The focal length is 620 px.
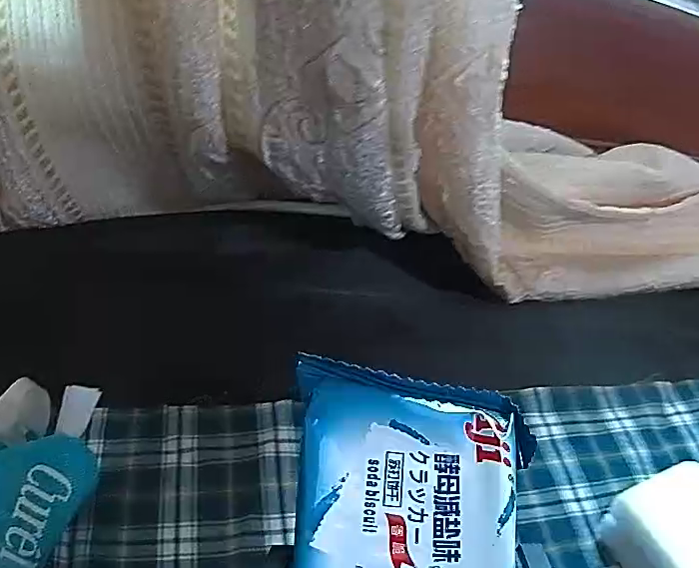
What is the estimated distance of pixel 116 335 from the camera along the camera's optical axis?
0.269 metres

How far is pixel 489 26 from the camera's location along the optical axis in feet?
0.755

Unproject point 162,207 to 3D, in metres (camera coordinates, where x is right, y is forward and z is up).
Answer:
(-0.104, 0.333, 0.045)

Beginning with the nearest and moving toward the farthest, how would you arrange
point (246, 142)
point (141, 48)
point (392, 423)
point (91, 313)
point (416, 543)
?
point (416, 543) → point (392, 423) → point (141, 48) → point (246, 142) → point (91, 313)

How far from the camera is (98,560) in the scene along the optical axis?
0.600 ft

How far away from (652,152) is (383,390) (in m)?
0.312

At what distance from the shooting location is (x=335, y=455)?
4.70 inches

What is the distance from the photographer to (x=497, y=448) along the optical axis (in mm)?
122

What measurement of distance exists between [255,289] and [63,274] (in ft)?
0.336

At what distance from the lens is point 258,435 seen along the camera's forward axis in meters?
0.234

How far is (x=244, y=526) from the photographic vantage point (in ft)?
0.659

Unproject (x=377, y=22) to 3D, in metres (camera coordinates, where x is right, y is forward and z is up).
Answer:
(0.008, 0.199, 0.091)

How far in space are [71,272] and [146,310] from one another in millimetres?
54

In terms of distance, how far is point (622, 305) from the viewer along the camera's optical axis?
332mm

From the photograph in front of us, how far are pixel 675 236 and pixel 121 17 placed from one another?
1.098 feet

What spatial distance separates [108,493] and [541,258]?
0.240 meters

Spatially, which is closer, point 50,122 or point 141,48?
point 141,48

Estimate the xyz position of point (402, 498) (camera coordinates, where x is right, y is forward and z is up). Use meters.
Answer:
(0.010, 0.112, -0.041)

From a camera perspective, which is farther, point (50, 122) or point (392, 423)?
point (50, 122)

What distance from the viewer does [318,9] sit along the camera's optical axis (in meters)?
0.195

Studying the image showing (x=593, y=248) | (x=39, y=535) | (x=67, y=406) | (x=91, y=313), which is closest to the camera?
(x=39, y=535)

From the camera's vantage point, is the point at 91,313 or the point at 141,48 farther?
the point at 91,313

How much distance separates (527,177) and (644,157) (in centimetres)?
11.8
